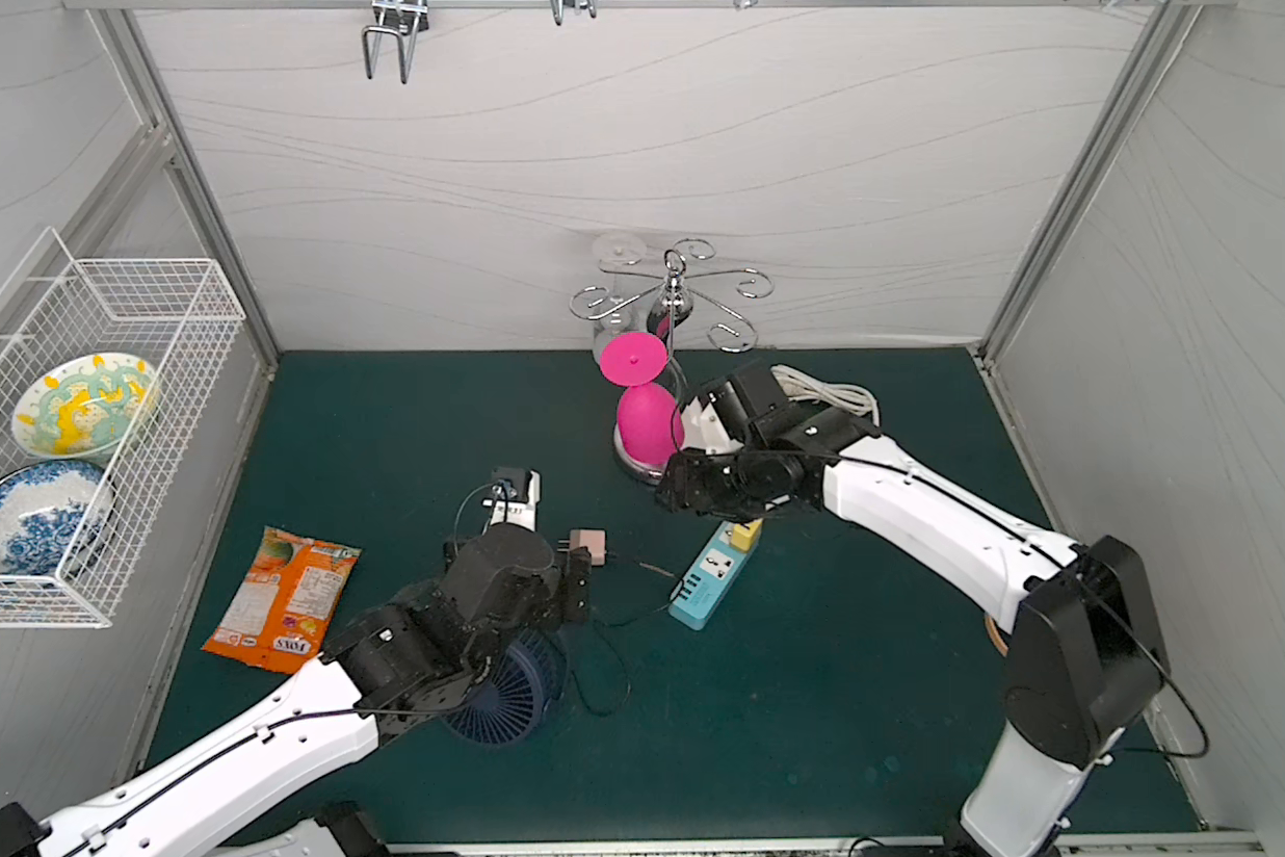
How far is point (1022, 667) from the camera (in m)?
0.493
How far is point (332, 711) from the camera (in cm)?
48.8
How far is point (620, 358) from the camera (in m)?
0.852
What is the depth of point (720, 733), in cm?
86.3
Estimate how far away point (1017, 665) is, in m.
0.497
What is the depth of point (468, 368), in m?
1.242
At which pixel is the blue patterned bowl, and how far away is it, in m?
(34, 518), 0.642 m
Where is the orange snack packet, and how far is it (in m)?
(289, 593), 0.935 m
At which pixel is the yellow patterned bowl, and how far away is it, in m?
(82, 407), 0.715 m
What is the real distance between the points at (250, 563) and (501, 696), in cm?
40.5
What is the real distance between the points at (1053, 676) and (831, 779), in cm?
42.2
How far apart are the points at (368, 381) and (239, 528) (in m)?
0.300
